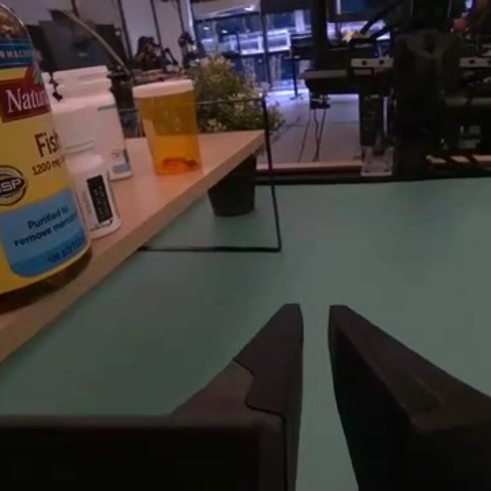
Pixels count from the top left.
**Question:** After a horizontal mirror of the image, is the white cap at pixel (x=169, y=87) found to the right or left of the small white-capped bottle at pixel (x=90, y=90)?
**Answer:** left

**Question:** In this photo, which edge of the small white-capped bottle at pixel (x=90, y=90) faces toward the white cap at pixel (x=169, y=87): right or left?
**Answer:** right

